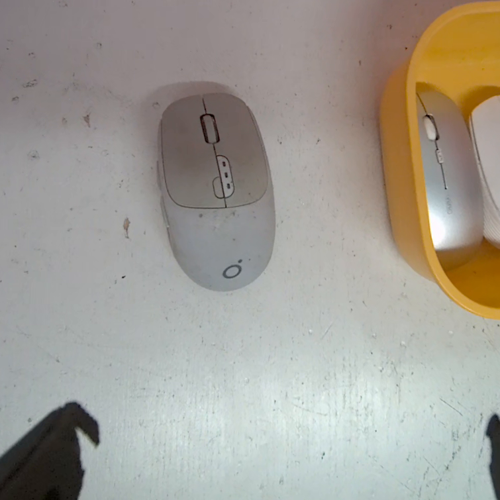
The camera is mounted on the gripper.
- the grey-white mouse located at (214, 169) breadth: 6 centimeters.
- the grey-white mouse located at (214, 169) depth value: 24 centimeters.
